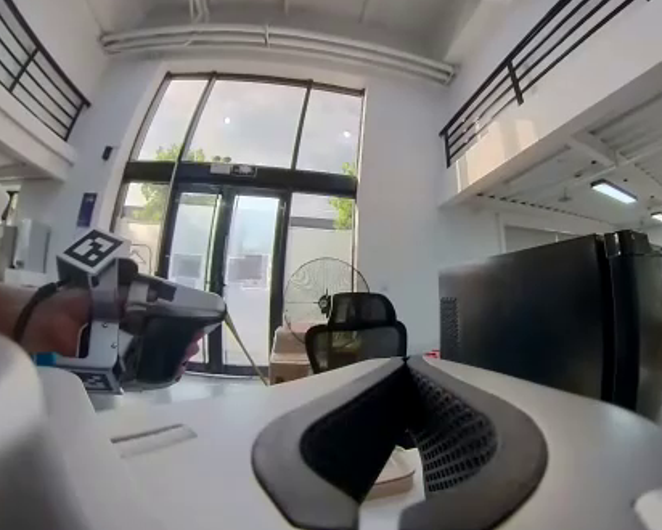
The surface at column 423, row 294 lies at roughly 3.0 meters from the camera.
The surface at column 590, row 154 has a depth from the camera of 1.3 meters.
The distance from the surface at column 423, row 294 to the surface at column 484, row 58 is 3.4 meters.
